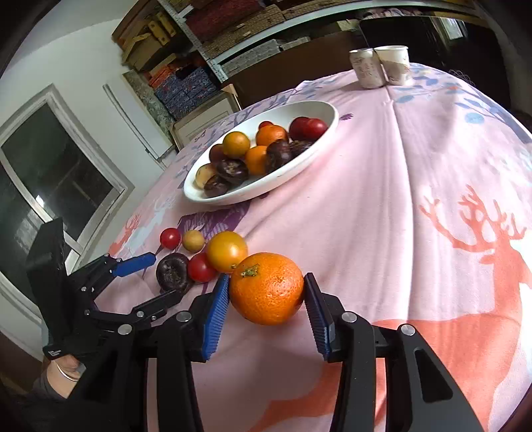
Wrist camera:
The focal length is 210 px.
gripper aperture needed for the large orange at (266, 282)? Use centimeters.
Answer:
4 cm
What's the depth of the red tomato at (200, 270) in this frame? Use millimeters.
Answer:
180 mm
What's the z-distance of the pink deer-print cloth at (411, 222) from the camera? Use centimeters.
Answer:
12 cm
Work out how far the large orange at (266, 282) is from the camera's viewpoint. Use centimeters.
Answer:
10 cm
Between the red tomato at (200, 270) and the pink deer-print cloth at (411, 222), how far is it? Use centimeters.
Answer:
18 cm
